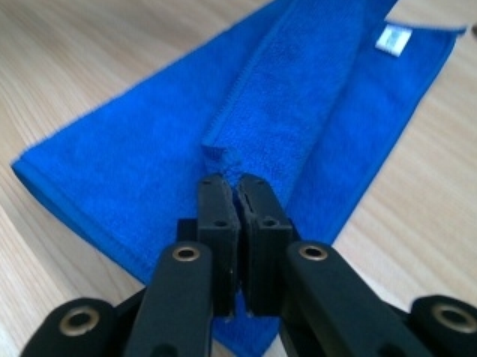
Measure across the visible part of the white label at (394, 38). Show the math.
Physical size ≈ 2.0 cm
Endpoints: (382, 33), (405, 44)
Size in pixels = sqrt((405 - 382)^2 + (44 - 33)^2) = 25 px
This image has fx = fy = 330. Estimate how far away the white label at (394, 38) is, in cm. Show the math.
Distance = focal length * physical size / size in pixels = 330 * 2.0 / 25 = 26.4 cm
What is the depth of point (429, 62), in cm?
25.1
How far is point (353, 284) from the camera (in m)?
0.060
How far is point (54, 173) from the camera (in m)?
0.148
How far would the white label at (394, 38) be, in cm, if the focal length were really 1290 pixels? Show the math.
Distance = focal length * physical size / size in pixels = 1290 * 2.0 / 25 = 103.2 cm
